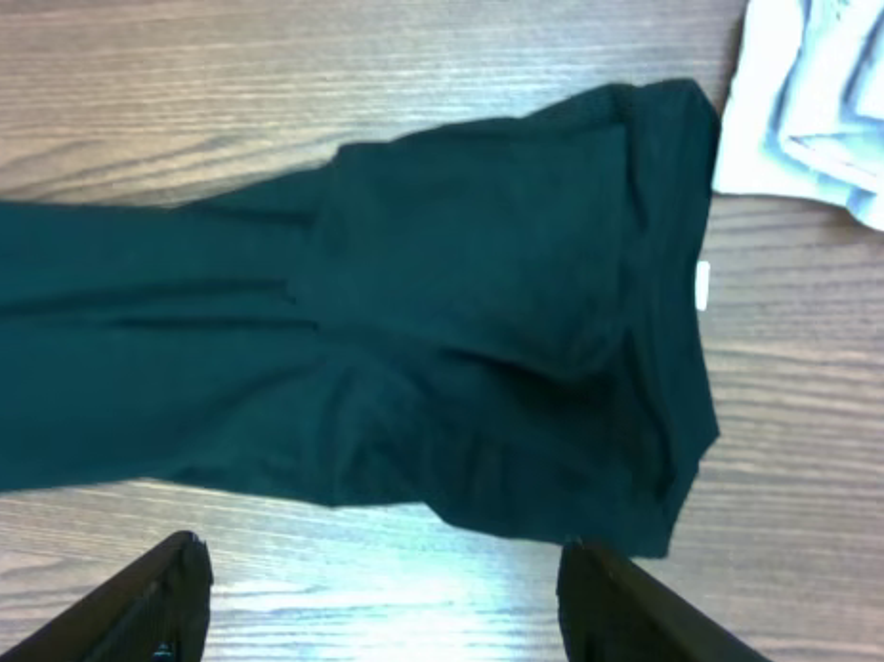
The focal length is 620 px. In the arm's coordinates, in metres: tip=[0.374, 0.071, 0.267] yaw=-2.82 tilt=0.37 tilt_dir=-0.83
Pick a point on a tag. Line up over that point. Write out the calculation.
Tag: at (701, 283)
Spot straight below the gripper: (455, 359)
Offset right in the image: about 0.134 m
Offset up in the image: about 0.045 m
Image right, in the arm's axes = (cos(yaw), sin(yaw)) = (cos(-2.82), sin(-2.82)) = (-0.949, -0.316)
Image up, in the arm's axes = (-sin(yaw), cos(yaw)) = (0.316, -0.949)
Move = offset right * image right + offset up * image up = 0.134 * (-0.949, -0.316) + 0.045 * (0.316, -0.949) = (-0.113, -0.085) m
Goal = tip + move = (0.374, 0.071) + (-0.113, -0.085) = (0.261, -0.014) m
Length of the move = sqrt((-0.113)^2 + (-0.085)^2) = 0.141 m
Lined up before moving (within 0.02 m)? 0.141 >= 0.02, so no
